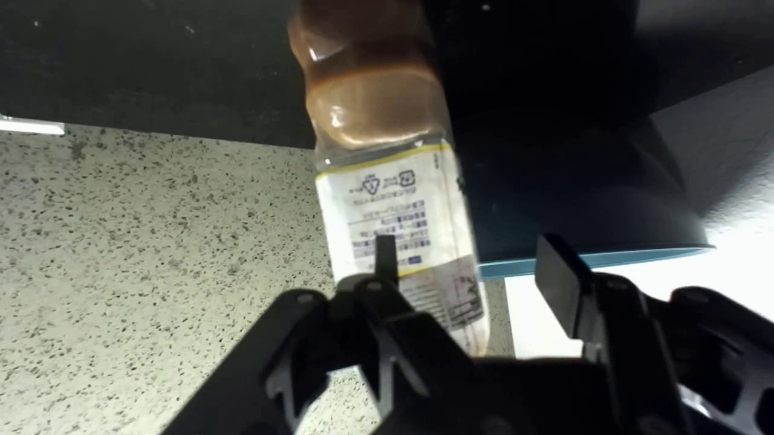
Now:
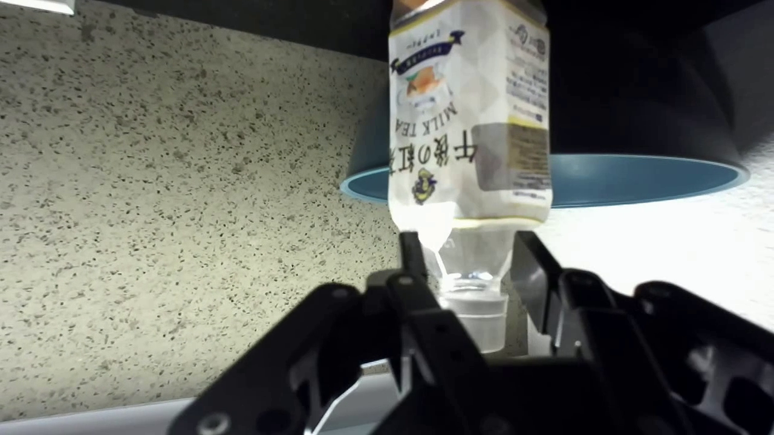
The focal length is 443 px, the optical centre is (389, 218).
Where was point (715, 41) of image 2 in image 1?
[660, 125]
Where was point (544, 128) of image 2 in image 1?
moved
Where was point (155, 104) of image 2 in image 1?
[148, 214]
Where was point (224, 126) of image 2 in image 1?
[217, 229]
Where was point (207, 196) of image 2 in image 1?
[205, 302]
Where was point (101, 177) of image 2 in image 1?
[95, 295]
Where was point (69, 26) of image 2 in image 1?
[60, 146]
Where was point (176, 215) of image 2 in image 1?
[174, 326]
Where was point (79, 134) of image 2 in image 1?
[71, 254]
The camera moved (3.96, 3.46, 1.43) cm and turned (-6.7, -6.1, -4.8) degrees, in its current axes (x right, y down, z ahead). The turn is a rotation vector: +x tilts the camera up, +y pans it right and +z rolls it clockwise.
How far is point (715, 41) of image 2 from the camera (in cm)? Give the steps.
Match in image 1: (660, 125)
Lens distortion: small
With the camera's turn undone = (660, 125) rotated by (6.7, 6.1, 4.8) degrees = (750, 88)
Parallax in y = 88 - 41 = 47 px
Pixels from centre = 88 - 218 = -130 px
Depth = (focal length * move down - pixels from centre * move ahead) / parallax = (443 * 3.46 - (-130) * 1.43) / 47 = (1532.78 - (-185.9)) / 47 = 1718.68 / 47 = 36.6 cm
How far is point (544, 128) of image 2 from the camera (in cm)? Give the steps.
Match in image 1: it moved, so can't triangulate
Depth by eye: about 18.7 cm
